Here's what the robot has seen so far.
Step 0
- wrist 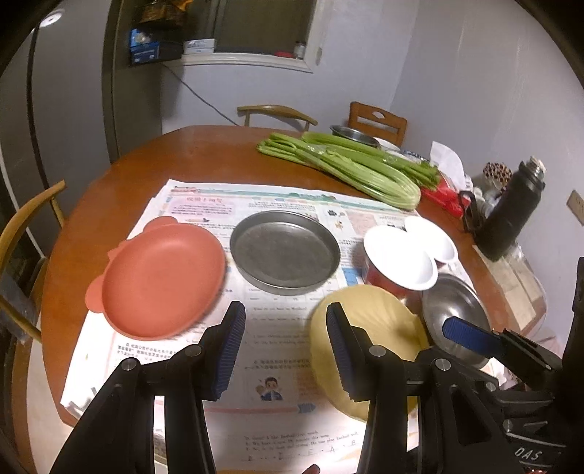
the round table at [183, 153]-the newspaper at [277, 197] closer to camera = The newspaper
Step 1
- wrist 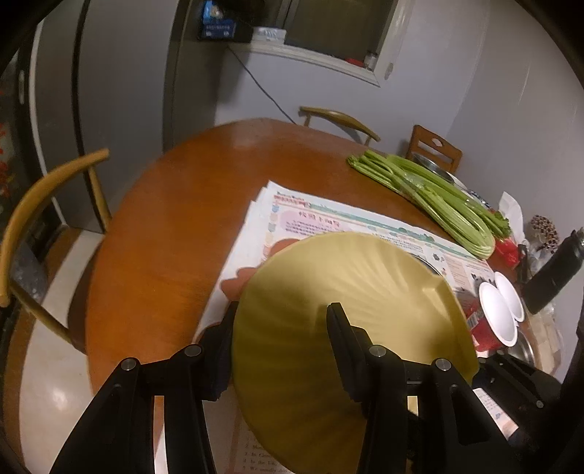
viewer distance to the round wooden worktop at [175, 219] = 246 mm
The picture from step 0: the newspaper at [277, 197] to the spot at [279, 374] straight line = 287 mm
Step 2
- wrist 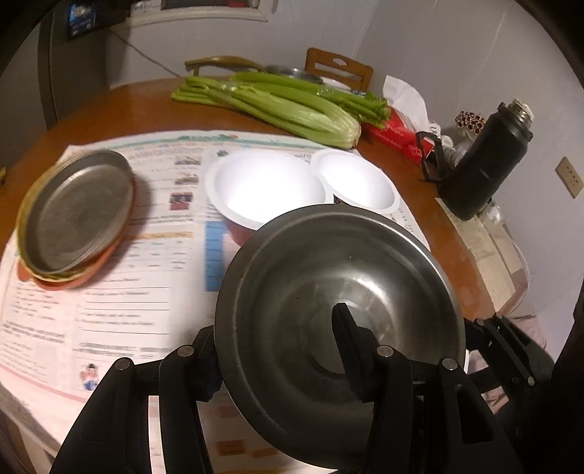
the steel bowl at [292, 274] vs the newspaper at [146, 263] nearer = The steel bowl
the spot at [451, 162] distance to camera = 449 mm
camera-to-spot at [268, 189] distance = 215 mm
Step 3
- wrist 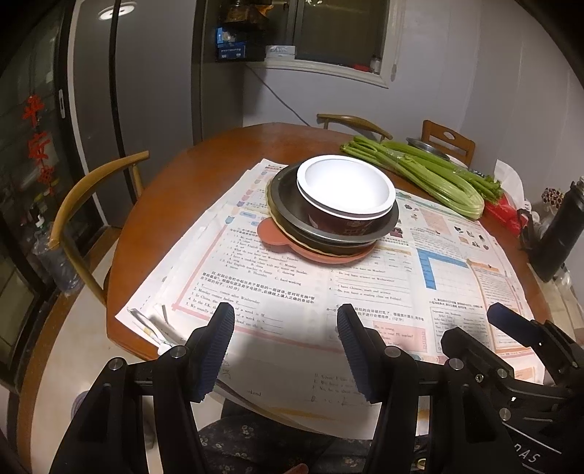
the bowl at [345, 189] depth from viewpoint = 260 mm
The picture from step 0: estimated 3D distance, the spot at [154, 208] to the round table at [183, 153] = 231 mm
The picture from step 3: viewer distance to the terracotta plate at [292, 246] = 232 mm
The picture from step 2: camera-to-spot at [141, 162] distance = 234 mm
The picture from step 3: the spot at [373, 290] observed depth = 230 mm
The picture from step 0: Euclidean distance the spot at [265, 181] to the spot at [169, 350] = 341 mm
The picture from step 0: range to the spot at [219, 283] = 214 mm
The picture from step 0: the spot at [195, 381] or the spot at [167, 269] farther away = The spot at [167, 269]
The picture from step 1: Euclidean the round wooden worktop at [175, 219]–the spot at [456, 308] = 290 mm
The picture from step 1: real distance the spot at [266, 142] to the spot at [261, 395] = 497 mm
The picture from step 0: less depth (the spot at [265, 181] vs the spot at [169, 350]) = The spot at [169, 350]
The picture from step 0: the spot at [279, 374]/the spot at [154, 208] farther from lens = The spot at [154, 208]
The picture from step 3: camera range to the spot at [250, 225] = 288 mm
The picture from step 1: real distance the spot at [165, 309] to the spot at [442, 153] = 1540 mm
